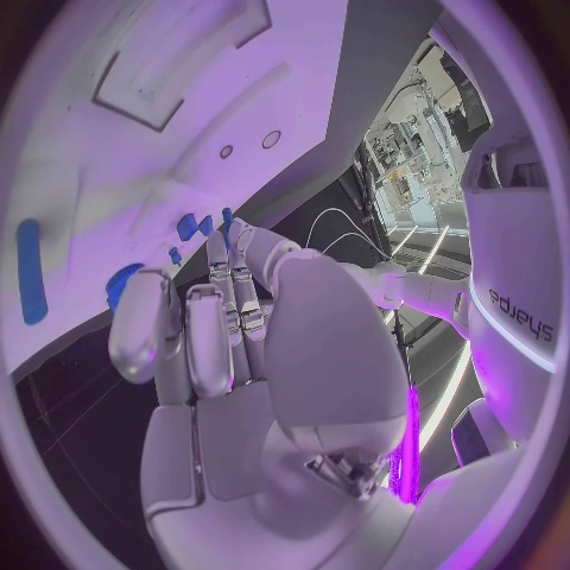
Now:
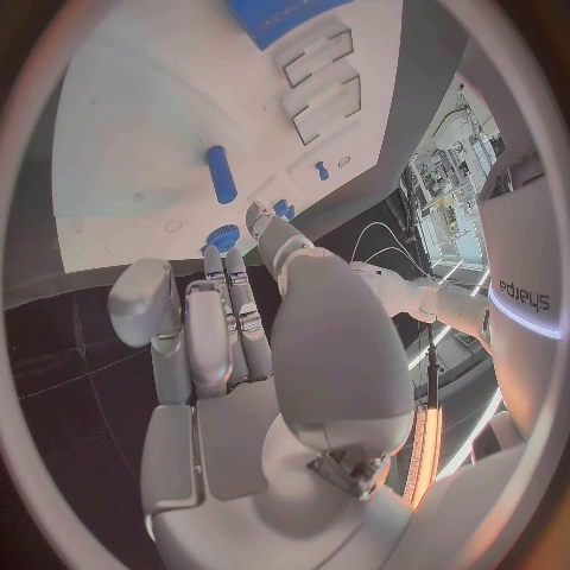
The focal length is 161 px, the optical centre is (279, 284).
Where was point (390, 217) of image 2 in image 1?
[344, 197]
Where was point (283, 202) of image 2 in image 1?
[186, 218]
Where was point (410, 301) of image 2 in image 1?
[373, 290]
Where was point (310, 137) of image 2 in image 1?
[164, 109]
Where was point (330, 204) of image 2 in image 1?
[270, 197]
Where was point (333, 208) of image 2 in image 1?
[274, 200]
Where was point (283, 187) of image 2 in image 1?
[177, 199]
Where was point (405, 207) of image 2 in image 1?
[360, 184]
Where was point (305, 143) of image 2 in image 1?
[159, 125]
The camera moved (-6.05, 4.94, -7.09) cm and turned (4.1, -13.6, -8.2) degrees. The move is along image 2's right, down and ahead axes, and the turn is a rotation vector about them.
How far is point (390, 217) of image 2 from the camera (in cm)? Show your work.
Same point in image 1: (344, 197)
Lens distortion: too large to triangulate
Depth ≈ 64.1 cm
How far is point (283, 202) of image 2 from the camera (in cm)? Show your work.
Same point in image 1: (186, 218)
Lens distortion: too large to triangulate
Depth ≈ 24.8 cm
